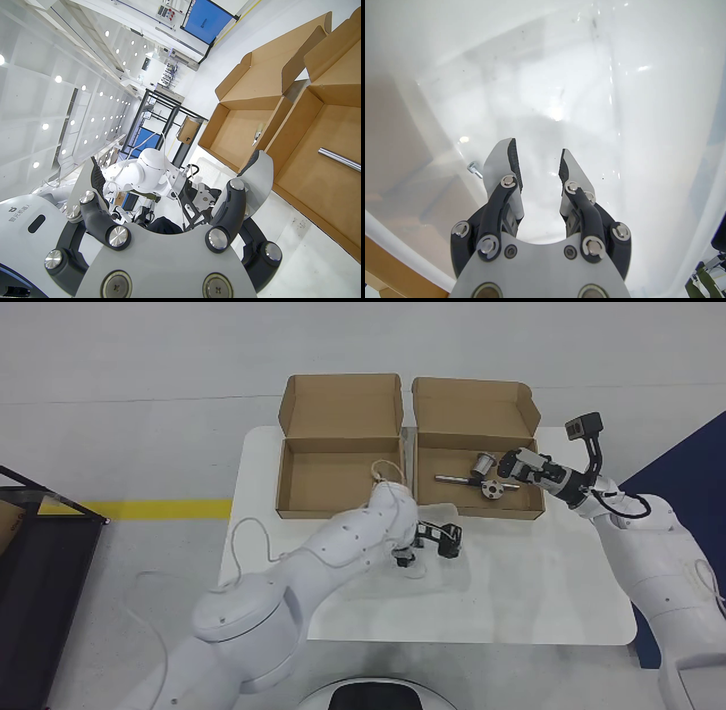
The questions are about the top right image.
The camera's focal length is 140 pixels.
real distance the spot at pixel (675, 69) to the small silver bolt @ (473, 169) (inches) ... 8.9
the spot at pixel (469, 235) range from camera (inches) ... 2.6
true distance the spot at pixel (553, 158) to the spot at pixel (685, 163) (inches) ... 6.2
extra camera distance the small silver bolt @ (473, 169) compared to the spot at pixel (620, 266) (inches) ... 4.2
